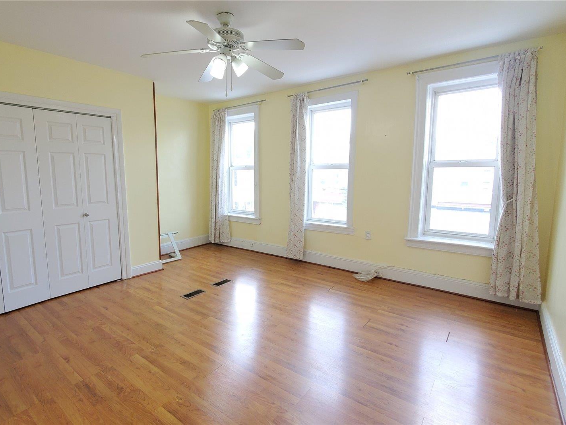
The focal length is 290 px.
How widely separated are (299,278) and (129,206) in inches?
98.3

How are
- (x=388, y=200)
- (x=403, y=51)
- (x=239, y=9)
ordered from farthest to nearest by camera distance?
(x=388, y=200), (x=403, y=51), (x=239, y=9)

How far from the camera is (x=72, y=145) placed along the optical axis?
9.89ft

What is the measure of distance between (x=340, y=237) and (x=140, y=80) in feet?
11.5

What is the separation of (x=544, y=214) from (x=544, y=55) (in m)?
1.49

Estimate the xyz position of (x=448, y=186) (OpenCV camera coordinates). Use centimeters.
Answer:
(188, -31, 365)

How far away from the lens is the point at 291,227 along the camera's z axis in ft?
15.1

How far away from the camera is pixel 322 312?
3.01m

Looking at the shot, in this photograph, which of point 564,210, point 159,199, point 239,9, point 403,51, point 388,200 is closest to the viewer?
point 239,9

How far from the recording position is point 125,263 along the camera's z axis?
3.64 meters

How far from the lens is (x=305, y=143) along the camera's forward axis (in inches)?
173

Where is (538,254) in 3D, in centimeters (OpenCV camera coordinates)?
(235, 39, 306)

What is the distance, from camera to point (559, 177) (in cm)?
301

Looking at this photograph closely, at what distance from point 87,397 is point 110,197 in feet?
7.89

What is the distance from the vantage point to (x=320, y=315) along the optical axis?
294 cm

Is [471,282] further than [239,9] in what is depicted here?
Yes

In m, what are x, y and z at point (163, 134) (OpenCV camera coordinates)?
(-2.08, -1.34, 4.72)

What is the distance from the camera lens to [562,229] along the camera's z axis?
2647 millimetres

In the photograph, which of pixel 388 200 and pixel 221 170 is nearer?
pixel 388 200

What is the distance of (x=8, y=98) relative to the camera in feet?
8.22

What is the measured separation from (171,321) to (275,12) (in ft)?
9.31

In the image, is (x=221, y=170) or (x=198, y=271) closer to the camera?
(x=198, y=271)

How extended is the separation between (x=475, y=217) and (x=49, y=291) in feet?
15.8
